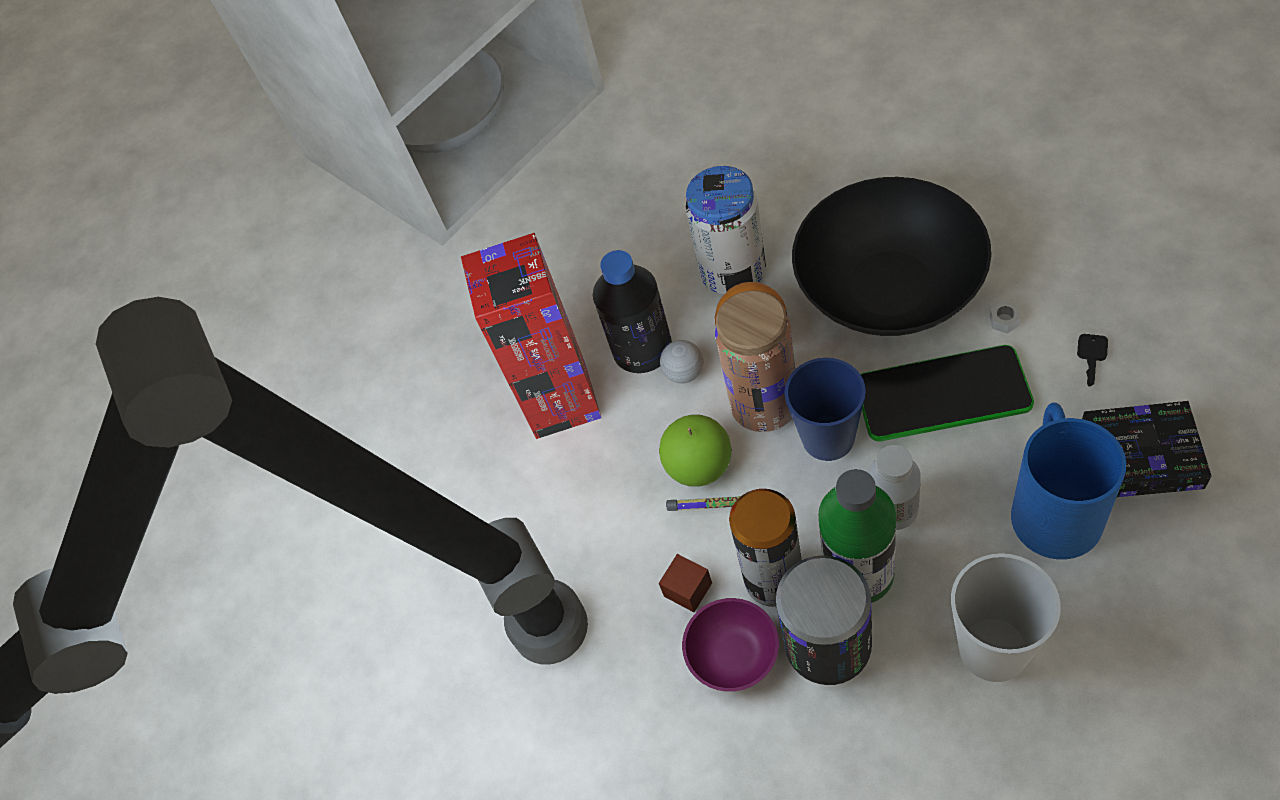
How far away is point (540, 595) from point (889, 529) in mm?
282

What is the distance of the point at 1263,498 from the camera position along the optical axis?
102.3 centimetres

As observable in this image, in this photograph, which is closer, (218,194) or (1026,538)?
(1026,538)

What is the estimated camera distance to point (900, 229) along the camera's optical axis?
47.97 inches

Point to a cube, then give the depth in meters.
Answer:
[685,582], 1.040 meters

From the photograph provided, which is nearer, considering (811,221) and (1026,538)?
(1026,538)

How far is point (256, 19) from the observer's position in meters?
1.187

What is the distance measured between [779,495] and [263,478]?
55.7 cm

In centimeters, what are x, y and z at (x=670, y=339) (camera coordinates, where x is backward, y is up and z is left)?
(-119.8, 6.1, -3.1)

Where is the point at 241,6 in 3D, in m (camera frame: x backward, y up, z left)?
(-1.189, 0.393, 0.398)

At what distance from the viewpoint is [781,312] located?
1026 millimetres

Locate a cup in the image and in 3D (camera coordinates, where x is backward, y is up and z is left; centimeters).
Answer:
(826, 402), at (-111.6, -0.2, -17.5)

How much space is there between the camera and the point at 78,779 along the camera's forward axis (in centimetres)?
107.7

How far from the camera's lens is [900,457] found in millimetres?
1000

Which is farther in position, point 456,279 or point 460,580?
point 456,279

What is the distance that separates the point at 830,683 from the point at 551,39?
0.806 metres

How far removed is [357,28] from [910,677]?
853mm

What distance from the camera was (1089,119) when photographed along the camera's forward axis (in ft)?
4.154

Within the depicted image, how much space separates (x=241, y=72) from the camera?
154.2 centimetres
